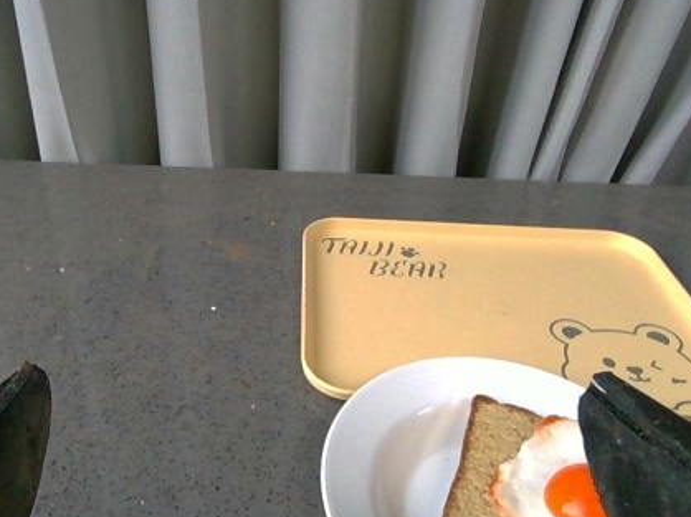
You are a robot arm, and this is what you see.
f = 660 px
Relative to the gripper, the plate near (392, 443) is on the right.
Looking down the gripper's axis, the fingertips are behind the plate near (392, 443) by 19.7 centimetres.
